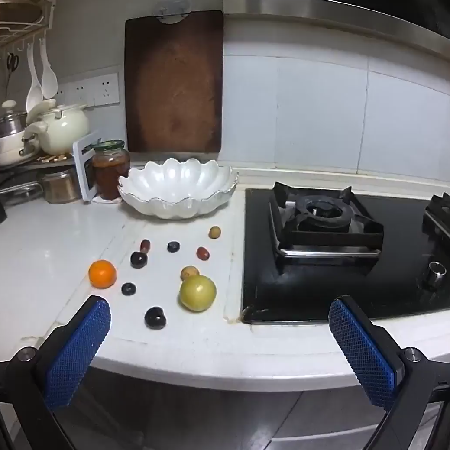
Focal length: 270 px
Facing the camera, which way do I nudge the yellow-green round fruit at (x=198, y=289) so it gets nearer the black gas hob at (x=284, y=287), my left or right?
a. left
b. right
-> a. left
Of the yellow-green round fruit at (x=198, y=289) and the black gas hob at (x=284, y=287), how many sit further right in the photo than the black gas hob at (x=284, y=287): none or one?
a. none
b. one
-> a. none
